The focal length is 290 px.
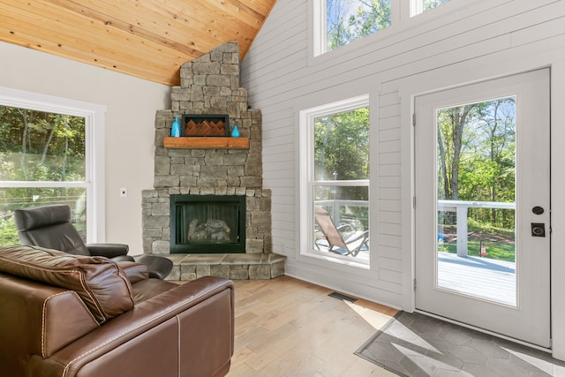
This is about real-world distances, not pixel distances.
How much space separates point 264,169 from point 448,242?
7.76 feet

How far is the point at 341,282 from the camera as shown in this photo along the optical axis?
3.16 meters

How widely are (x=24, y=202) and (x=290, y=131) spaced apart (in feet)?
9.94

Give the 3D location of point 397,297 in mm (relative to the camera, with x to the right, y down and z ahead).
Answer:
(1096, 1041, 2717)

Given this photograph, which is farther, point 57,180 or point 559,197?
point 57,180

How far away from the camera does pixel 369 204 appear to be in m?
2.94

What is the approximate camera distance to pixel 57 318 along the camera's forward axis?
0.95 m

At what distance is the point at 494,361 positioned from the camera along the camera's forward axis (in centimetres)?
192

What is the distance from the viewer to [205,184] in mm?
3904

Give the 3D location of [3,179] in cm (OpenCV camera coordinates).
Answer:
(-283, -9, 291)

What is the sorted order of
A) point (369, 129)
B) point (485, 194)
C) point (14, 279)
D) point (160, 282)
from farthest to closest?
point (369, 129) > point (485, 194) > point (160, 282) > point (14, 279)

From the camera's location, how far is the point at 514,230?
85.7 inches

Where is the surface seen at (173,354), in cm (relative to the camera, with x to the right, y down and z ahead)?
(-46, 70, 120)

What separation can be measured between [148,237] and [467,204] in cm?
369

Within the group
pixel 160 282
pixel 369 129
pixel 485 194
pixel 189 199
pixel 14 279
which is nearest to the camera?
pixel 14 279

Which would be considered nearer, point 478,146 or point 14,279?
point 14,279

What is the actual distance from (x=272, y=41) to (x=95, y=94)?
7.58ft

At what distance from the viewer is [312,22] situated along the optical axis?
11.0 feet

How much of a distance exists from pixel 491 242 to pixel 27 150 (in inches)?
179

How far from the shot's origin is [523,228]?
212 centimetres

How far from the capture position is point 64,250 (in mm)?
2605

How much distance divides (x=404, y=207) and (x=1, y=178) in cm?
400

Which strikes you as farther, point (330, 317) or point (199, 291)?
point (330, 317)
